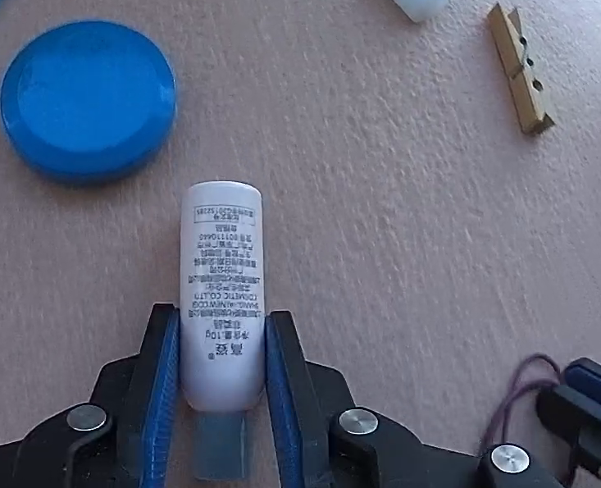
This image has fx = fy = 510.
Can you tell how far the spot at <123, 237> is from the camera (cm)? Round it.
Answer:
12 centimetres.
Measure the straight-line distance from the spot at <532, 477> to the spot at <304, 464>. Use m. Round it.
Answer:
0.04 metres.
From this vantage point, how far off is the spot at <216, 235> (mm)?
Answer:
115 millimetres.
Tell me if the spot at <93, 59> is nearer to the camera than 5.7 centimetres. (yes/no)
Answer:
No.
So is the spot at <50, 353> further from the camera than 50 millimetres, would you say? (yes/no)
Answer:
Yes.
